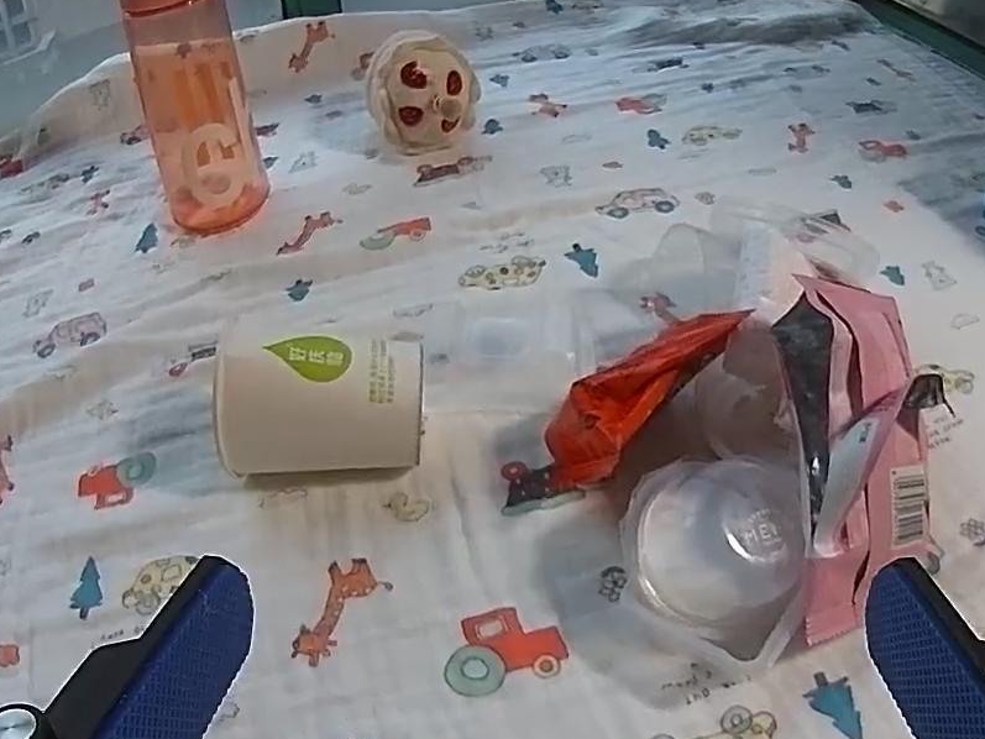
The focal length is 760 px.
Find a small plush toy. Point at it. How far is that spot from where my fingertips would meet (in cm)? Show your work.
Where the fingertips would meet: pixel (559, 549), depth ≈ 13.1 cm
Small plush toy: pixel (420, 89), depth ≈ 50.4 cm
Ahead = object depth − fingertip depth = 50.4 − 13.1 = 37.3 cm
Right of the fingertips ≈ -9.7 cm
Down from the fingertips ≈ -21.6 cm
Straight-line distance = √(ahead² + right² + down²) = √(37.3² + (-9.7)² + (-21.6)²) = 44.2 cm
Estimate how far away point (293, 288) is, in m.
0.429
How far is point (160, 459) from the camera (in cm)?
33.3
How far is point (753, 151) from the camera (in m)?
0.549
